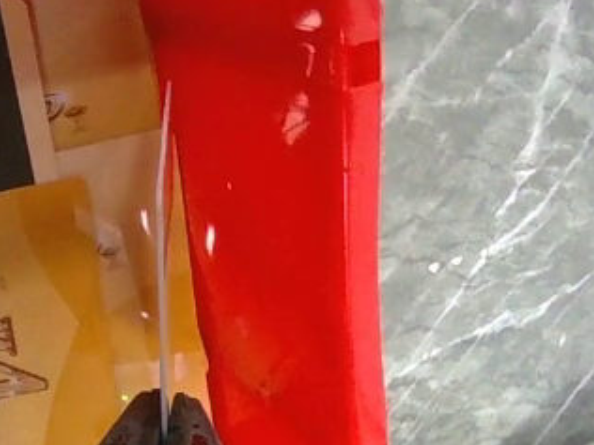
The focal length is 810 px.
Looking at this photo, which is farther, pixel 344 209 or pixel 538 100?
pixel 538 100

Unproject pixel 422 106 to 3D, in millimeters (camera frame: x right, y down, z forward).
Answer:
(38, -36, 265)

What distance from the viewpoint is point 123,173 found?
0.192 m

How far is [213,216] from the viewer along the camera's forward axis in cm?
19.6

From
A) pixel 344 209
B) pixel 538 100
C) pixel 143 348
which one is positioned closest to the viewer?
pixel 344 209

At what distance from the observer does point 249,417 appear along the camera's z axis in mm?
215

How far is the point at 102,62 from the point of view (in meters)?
0.184

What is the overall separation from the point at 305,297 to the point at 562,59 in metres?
0.166

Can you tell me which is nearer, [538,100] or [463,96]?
[463,96]

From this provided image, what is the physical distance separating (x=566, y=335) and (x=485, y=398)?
4.7 centimetres

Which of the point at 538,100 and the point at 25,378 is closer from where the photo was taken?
the point at 25,378

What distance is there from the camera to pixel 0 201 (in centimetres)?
17.5

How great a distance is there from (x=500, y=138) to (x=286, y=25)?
157 mm

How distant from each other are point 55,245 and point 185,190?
1.40 inches

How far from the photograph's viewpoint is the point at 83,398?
7.83 inches

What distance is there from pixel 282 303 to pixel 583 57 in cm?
17.3

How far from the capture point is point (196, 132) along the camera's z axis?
0.189m

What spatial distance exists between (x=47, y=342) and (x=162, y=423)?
0.255ft

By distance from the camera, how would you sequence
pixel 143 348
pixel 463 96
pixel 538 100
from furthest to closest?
pixel 538 100, pixel 463 96, pixel 143 348

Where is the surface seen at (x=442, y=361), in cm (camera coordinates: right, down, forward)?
(5.4, 5.3, 31.1)

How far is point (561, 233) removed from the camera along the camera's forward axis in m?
0.327

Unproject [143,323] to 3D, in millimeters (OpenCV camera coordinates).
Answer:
(-39, 26, 204)

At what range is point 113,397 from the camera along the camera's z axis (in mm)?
204
